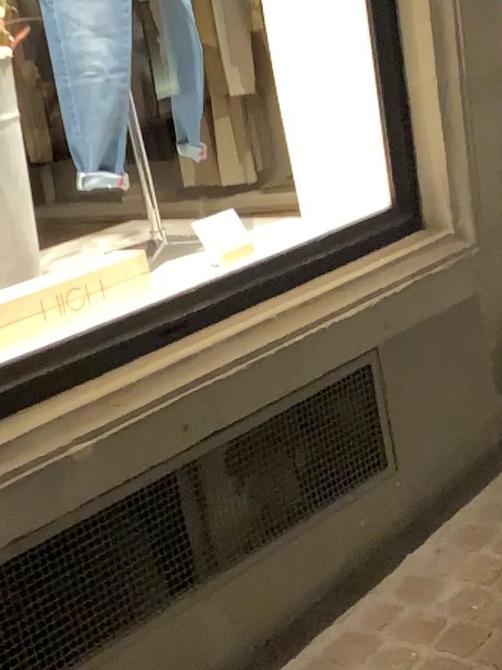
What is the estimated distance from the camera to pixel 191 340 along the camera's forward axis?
245 centimetres

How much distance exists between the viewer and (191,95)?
311cm

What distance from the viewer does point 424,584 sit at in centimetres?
260

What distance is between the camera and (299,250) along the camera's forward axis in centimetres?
284

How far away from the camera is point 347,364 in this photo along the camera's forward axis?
2.67 metres

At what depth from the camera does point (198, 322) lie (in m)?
2.51

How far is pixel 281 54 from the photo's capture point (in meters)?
3.20

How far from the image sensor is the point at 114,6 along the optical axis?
2.86 metres

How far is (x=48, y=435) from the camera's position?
215cm
